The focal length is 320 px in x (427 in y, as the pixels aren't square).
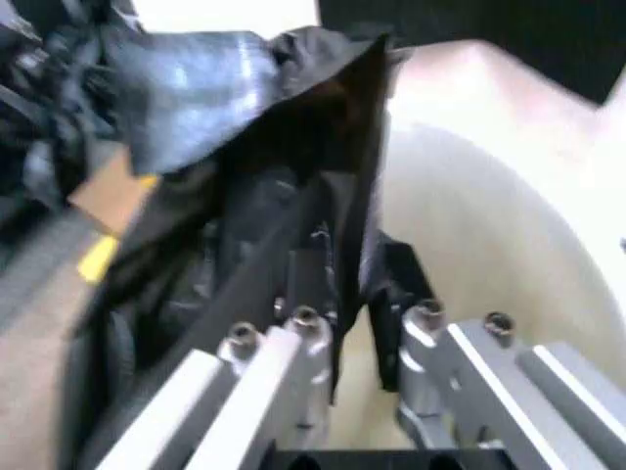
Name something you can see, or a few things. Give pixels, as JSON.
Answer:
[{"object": "garbage bag", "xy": [245, 108]}]

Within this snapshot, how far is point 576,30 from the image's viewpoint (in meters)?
0.26

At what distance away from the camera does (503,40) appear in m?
0.31

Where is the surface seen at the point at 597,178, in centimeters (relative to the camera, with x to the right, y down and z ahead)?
(31.5, -4.9, 34.5)

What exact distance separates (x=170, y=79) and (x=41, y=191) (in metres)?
0.68

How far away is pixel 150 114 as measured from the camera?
16.6cm

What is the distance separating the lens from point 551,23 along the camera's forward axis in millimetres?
269

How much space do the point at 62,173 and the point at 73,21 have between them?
16.30 inches

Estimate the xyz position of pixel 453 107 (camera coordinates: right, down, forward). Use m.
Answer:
(0.176, -0.120, 0.387)

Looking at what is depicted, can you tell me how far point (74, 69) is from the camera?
81.5cm

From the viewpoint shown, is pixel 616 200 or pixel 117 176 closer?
pixel 616 200

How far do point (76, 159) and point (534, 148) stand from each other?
32.43 inches

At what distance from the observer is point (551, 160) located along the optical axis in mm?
359

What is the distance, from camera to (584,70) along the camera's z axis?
0.26 meters

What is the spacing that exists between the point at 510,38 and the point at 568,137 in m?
0.11

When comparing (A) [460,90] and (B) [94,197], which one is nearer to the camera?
(A) [460,90]

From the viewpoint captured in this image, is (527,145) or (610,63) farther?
(527,145)

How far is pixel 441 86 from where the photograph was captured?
0.38 metres
